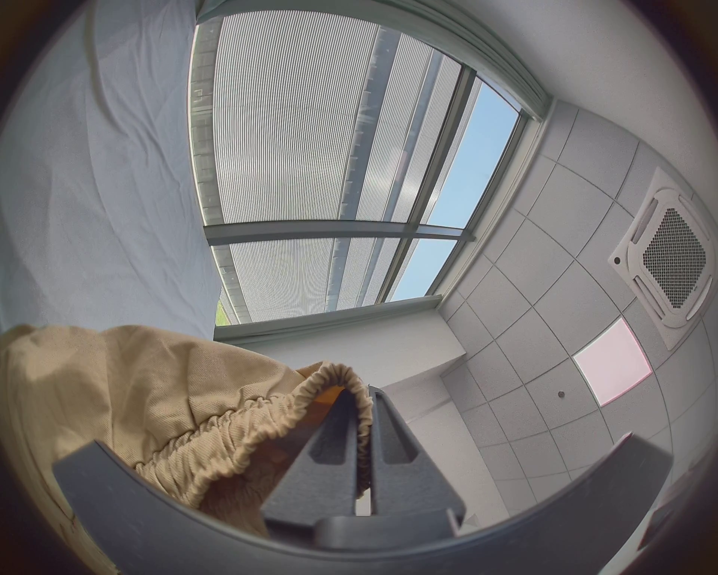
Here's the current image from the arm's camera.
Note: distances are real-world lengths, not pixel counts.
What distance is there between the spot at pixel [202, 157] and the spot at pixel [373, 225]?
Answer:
1.293 m
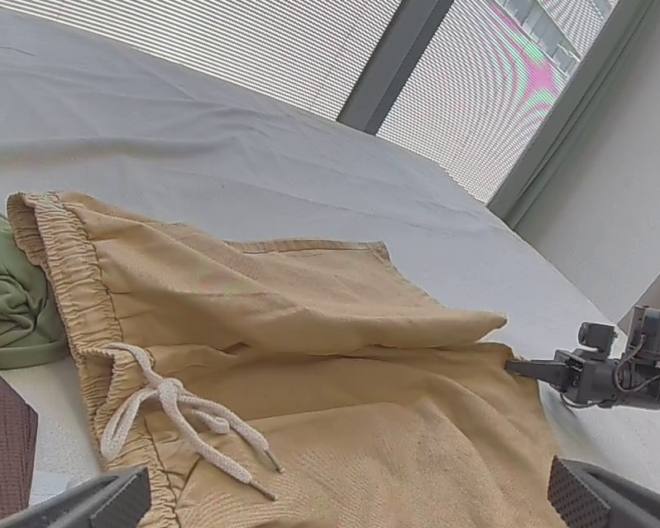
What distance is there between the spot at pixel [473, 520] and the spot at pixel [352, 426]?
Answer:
0.114 m
